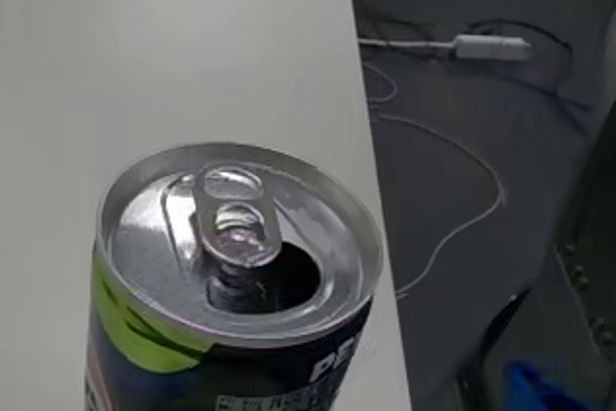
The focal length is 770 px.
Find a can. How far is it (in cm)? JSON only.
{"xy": [225, 318], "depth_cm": 12.4}
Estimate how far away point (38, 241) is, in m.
0.273
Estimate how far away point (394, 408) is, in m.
0.235
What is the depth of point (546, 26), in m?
2.415
